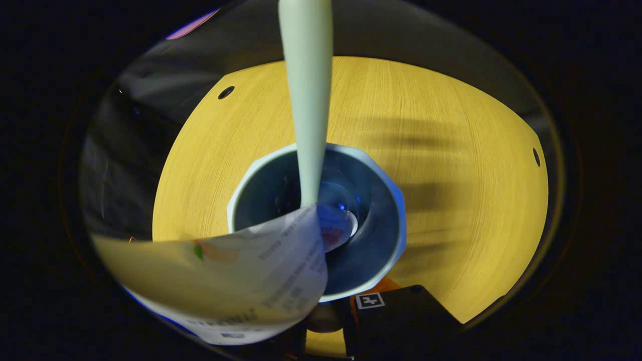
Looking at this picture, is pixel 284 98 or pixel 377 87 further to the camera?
pixel 284 98

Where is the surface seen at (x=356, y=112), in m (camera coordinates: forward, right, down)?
(0.209, 0.050, -0.119)

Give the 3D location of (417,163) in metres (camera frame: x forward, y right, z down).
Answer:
(0.177, 0.121, -0.030)

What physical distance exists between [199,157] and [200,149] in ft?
0.069

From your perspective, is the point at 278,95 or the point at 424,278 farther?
the point at 278,95

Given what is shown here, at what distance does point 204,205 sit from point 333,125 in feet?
0.822

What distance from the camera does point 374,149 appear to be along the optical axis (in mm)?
191

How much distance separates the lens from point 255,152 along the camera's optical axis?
21.8cm

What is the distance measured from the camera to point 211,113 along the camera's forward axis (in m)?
0.295

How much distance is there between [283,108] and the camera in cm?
24.5

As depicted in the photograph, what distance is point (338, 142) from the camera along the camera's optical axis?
0.203 m

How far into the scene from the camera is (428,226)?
155mm

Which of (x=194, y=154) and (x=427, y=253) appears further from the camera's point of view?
(x=194, y=154)

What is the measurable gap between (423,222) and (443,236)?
39 millimetres

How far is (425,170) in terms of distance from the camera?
173 mm

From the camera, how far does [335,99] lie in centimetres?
22.6

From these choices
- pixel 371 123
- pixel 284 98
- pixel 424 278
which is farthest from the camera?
pixel 284 98

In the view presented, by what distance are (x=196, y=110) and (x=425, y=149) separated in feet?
1.942

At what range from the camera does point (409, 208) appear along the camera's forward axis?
166 mm

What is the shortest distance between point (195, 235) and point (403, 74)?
1.714 ft

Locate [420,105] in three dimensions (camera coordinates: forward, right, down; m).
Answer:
(0.192, 0.159, -0.145)

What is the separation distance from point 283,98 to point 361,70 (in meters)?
0.165

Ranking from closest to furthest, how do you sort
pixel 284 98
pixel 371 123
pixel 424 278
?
pixel 424 278
pixel 371 123
pixel 284 98
